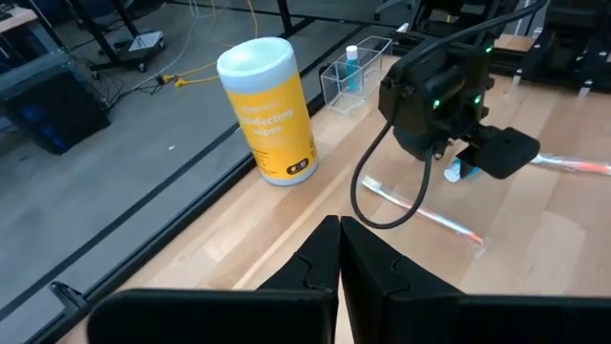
In the picture, would the yellow canister be moved right or left to get to the small blue bottle? -> right
With an aperture of 7 cm, is the gripper too narrow for the yellow canister? Reply YES or NO. -> YES
So to get the yellow canister to the small blue bottle, are we moving it closer to the camera or farther from the camera? -> farther
